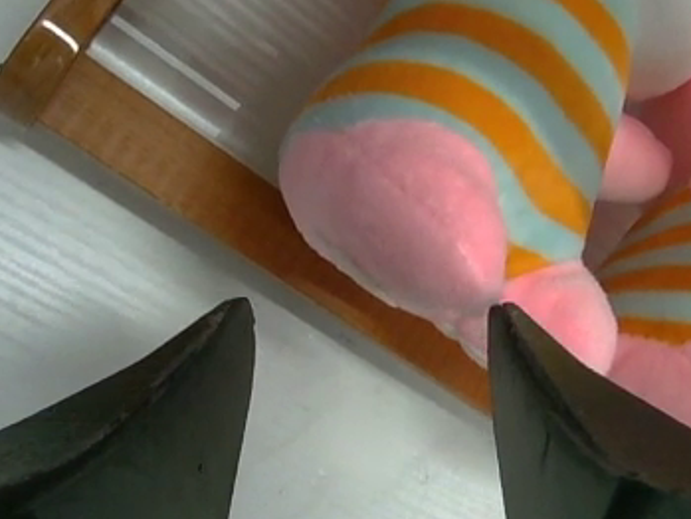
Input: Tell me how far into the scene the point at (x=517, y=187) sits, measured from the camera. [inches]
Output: 6.3 in.
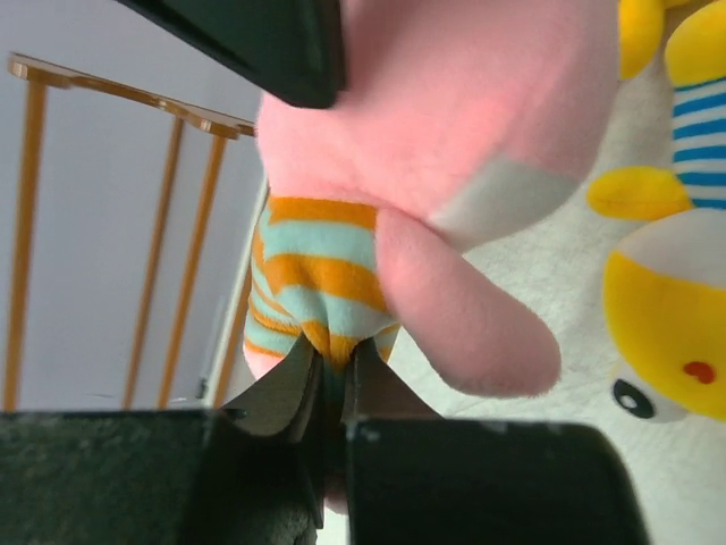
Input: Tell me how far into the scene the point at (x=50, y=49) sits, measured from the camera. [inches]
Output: 19.2 in.
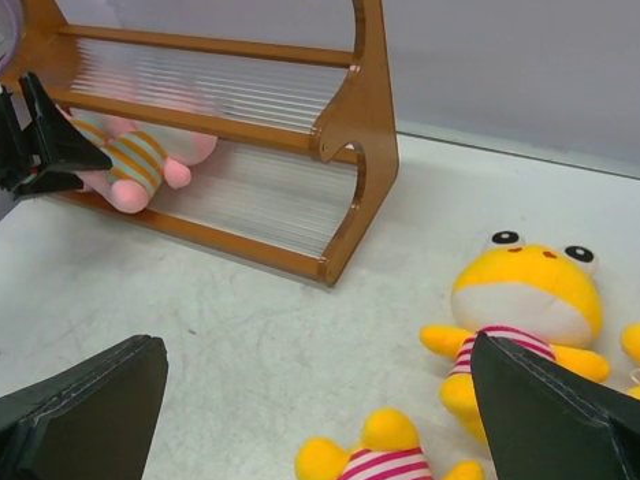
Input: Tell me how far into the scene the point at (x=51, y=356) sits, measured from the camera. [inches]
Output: 22.9 in.
